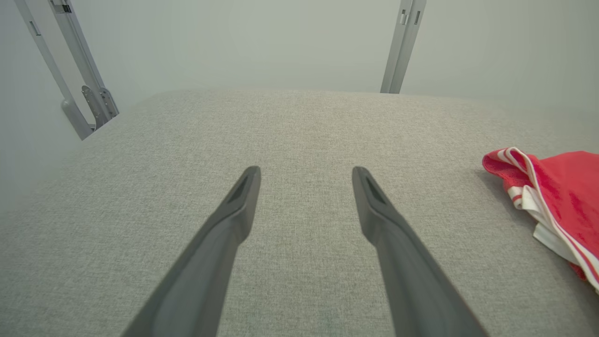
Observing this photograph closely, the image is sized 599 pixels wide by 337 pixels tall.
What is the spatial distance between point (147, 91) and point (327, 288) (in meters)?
0.828

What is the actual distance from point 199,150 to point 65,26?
0.722 meters

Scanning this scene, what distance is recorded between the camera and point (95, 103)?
0.727 metres

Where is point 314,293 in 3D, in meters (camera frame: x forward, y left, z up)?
(0.162, -0.011, -0.093)

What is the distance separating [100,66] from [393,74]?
90.6 cm

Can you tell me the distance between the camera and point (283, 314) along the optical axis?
15.3cm

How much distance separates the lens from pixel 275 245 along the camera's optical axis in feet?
0.607

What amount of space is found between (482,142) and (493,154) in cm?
8.4

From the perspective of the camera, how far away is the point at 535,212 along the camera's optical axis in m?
0.193

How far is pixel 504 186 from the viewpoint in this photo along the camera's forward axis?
0.223 meters

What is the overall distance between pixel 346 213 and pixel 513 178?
170 mm

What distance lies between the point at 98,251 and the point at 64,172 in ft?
0.449

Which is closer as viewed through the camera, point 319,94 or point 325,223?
point 325,223

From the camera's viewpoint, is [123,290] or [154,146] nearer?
[123,290]

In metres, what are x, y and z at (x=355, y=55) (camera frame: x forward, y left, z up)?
(0.663, -0.166, 0.314)

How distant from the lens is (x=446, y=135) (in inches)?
12.21

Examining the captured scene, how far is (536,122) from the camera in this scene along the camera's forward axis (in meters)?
0.360

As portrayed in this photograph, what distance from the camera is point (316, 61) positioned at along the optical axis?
67.1 cm

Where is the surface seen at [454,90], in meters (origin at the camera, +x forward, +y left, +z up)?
(0.746, -0.517, 0.240)

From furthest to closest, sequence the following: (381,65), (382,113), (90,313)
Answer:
(381,65), (382,113), (90,313)

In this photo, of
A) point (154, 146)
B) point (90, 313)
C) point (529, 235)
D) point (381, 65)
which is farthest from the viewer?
point (381, 65)

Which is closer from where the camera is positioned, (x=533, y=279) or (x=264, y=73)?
(x=533, y=279)

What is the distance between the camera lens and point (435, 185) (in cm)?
23.7
